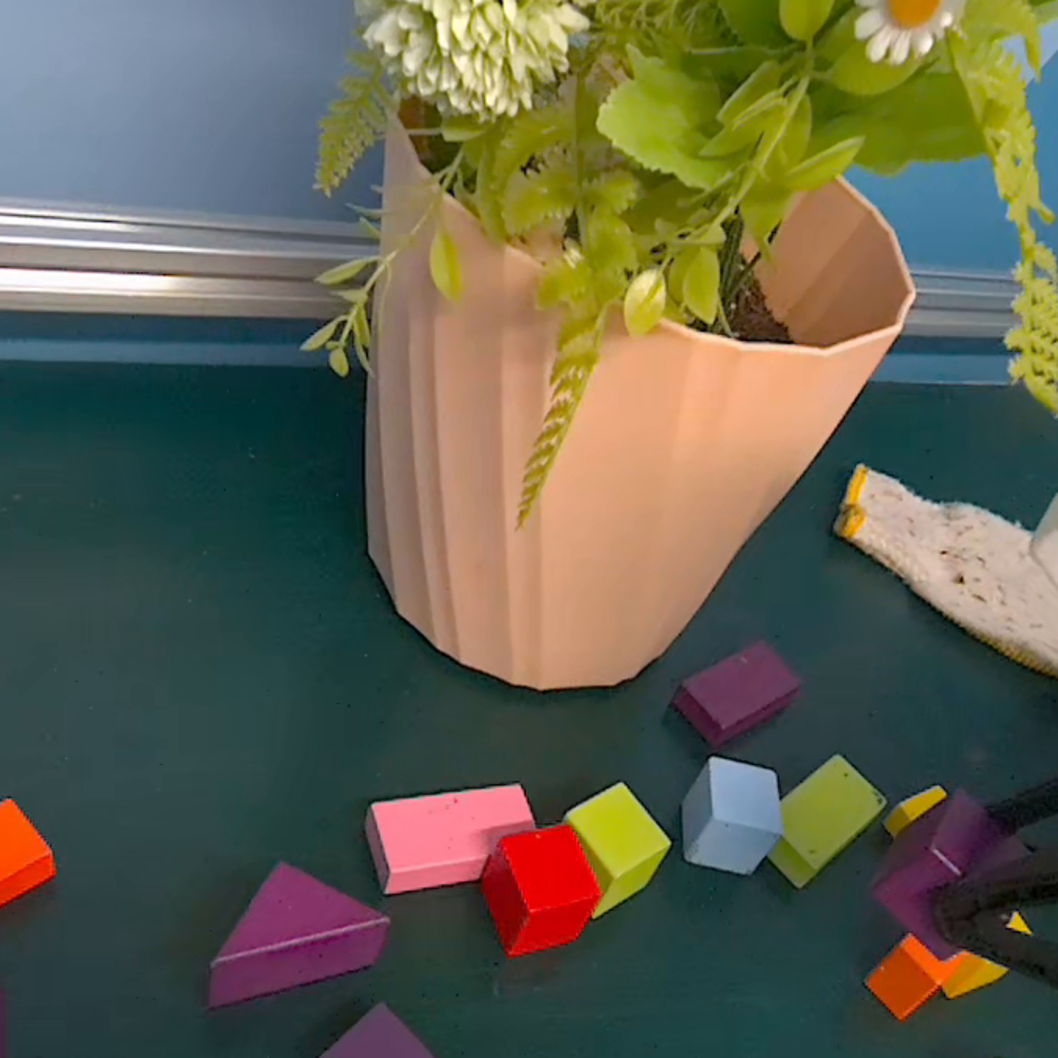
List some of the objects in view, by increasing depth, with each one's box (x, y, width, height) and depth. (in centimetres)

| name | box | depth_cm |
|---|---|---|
| pink flower pot | [366, 135, 548, 554] | 34.2 |
| red cube | [482, 823, 117, 133] | 35.5 |
| pink block | [366, 784, 169, 110] | 36.9 |
| blue block | [682, 758, 101, 115] | 40.1 |

